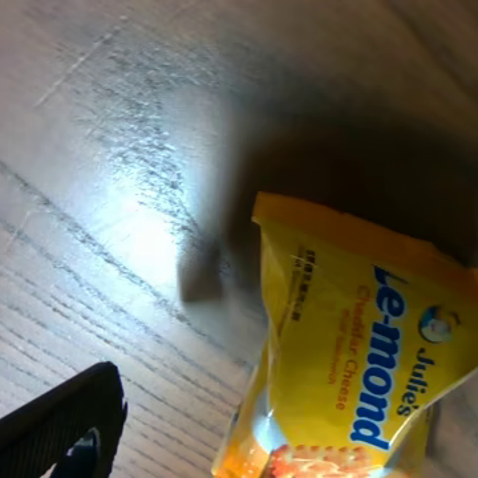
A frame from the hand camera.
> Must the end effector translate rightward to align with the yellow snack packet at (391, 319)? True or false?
True.
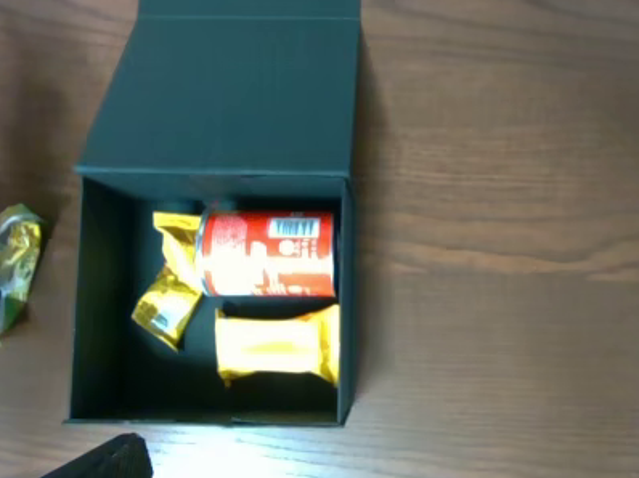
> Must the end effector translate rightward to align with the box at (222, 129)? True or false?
False.
